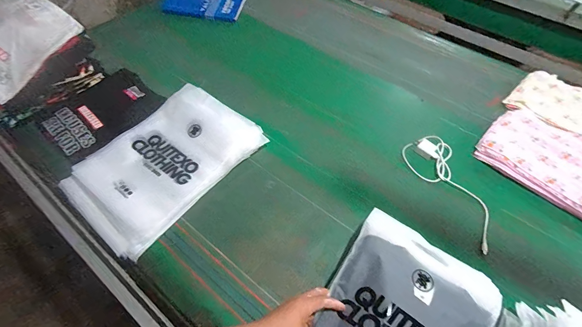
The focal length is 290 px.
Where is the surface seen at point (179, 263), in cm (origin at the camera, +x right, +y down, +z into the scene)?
(-23.0, 20.8, 60.2)

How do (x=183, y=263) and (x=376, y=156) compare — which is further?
(x=376, y=156)

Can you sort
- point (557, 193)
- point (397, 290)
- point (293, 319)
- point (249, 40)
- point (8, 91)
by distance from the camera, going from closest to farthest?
point (293, 319) < point (397, 290) < point (557, 193) < point (8, 91) < point (249, 40)

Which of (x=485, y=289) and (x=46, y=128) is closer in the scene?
(x=485, y=289)

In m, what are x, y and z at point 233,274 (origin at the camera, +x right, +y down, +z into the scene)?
(-0.116, 0.226, 0.590)

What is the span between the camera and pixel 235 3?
1.203m

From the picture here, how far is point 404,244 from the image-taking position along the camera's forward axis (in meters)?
0.541

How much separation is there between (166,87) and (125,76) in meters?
0.129

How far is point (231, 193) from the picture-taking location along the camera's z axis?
689 mm

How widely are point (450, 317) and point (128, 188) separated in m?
0.692

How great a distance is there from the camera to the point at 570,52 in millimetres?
1427

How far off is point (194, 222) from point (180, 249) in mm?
62

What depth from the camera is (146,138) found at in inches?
29.90

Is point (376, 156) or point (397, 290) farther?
point (376, 156)

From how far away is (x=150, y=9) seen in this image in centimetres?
113.6

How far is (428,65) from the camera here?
106.4 cm

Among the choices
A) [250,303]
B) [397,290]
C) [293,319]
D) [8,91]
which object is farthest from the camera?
[8,91]

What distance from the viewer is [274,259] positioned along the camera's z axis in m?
0.599

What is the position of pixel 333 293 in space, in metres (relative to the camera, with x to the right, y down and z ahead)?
(0.073, 0.222, 0.496)

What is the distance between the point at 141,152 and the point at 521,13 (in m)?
1.875

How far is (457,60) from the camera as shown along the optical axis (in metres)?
1.074

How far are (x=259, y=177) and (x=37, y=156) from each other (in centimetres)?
57.1

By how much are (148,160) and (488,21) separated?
182.7cm
